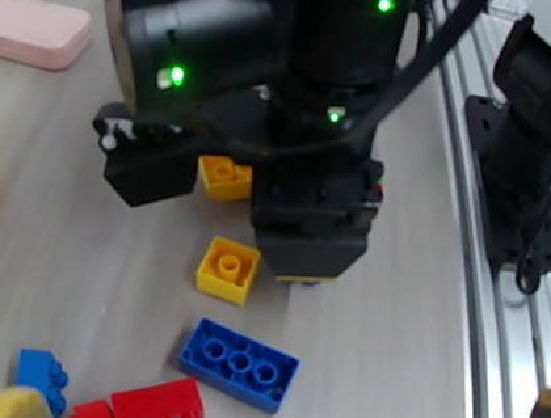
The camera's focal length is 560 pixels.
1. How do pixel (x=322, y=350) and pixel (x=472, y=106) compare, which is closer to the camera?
The closer one is pixel (x=322, y=350).
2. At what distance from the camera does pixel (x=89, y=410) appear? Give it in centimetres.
26.5 cm or so.
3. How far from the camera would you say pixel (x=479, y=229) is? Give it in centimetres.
It's about 41.2 cm away.
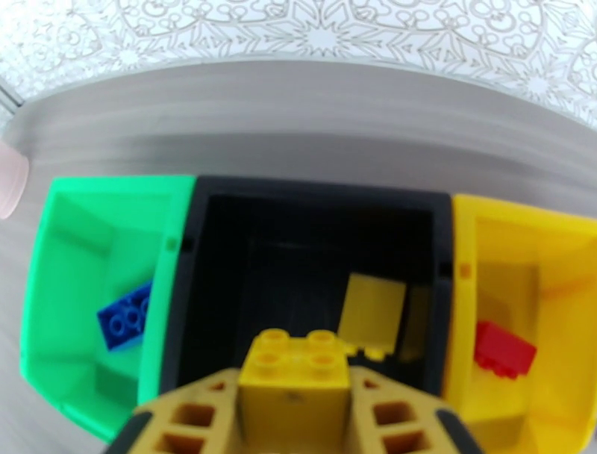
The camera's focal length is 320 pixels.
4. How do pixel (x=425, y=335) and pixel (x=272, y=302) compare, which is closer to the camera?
The closer one is pixel (x=425, y=335).
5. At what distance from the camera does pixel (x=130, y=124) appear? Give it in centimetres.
26.7 cm or so.
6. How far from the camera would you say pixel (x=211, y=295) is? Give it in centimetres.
It's about 14.7 cm away.
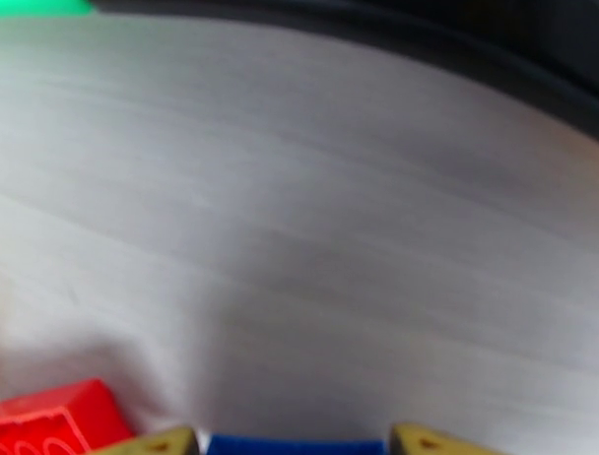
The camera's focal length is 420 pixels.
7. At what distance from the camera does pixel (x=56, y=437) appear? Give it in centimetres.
8.6 cm or so.
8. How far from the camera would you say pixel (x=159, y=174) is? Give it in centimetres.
It's about 9.6 cm away.
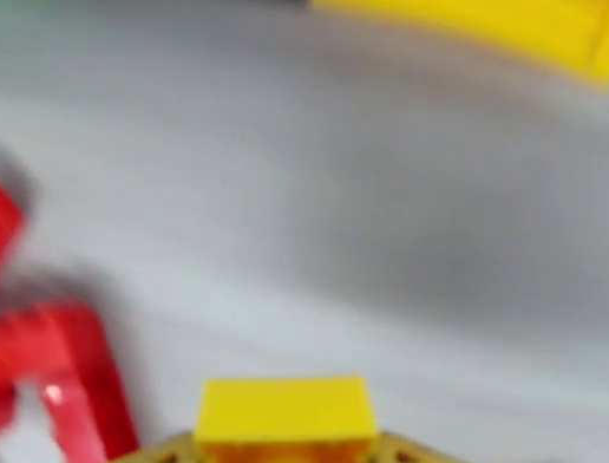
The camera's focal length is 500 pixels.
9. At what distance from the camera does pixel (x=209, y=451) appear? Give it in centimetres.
7.8 cm or so.
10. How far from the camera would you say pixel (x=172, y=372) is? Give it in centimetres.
It's about 18.4 cm away.
